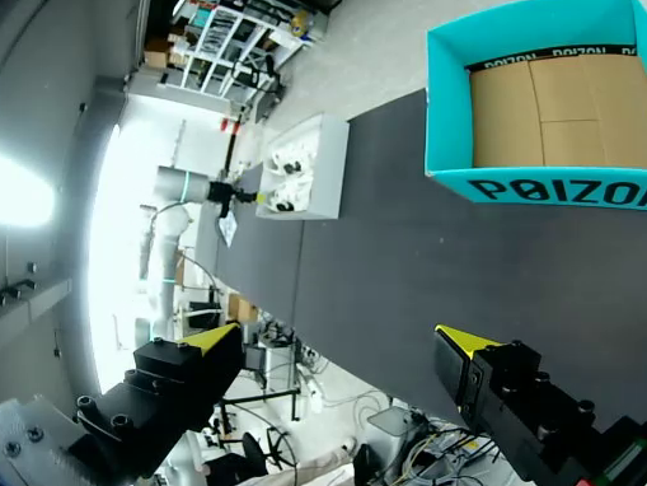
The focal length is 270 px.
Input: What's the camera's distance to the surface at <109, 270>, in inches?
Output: 141.3 inches.
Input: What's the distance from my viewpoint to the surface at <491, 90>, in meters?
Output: 0.376 meters.
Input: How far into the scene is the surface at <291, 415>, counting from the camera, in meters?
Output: 2.163 meters.
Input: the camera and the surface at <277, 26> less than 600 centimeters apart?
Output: Yes.
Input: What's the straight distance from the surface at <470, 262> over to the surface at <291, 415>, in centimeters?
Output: 243.4 centimeters.
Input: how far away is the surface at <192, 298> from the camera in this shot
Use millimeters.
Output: 4630 millimeters.
